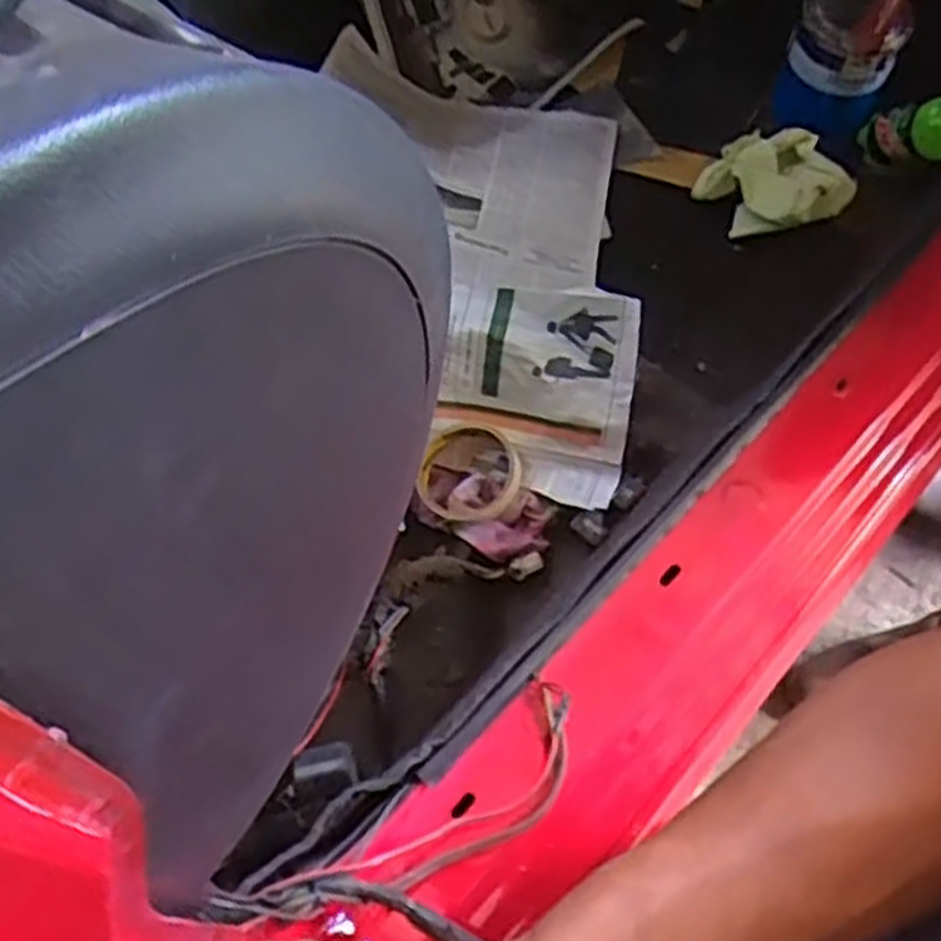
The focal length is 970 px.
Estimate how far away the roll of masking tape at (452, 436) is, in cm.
81.3
